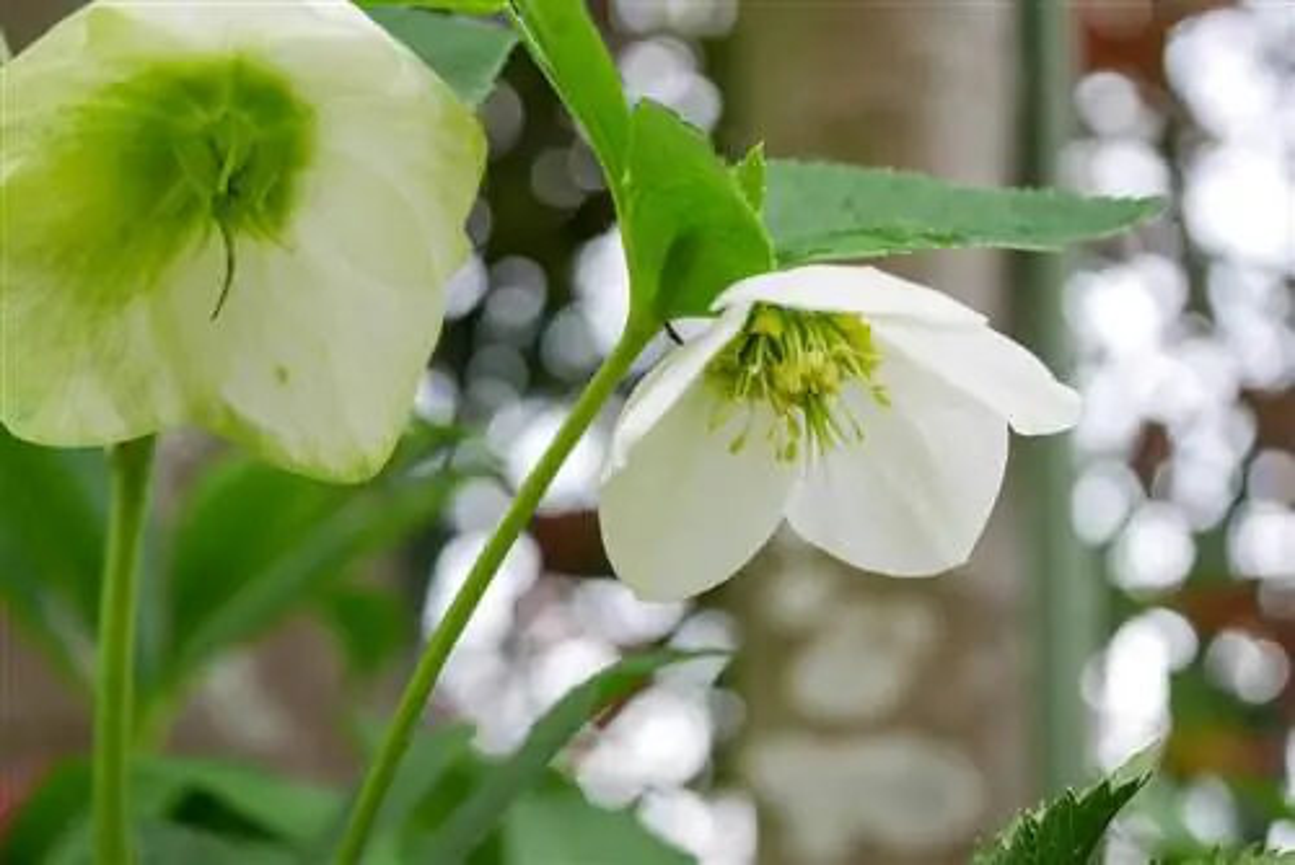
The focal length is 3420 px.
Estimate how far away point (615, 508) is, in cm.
41.0
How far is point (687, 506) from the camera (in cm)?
41.3
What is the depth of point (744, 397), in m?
0.425
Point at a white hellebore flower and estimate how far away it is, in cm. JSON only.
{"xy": [819, 433], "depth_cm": 43.5}
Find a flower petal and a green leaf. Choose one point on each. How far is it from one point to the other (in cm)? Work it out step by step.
Flower petal: pixel (330, 319), depth ≈ 40.8 cm
Green leaf: pixel (920, 213), depth ≈ 40.8 cm
Gap across the image ≈ 7.2 cm
Depth gap = 40.8 - 40.8 = 0.0 cm
Distance = √(gap across the image² + depth gap²) = √(7.2² + 0.0²) = 7.2 cm
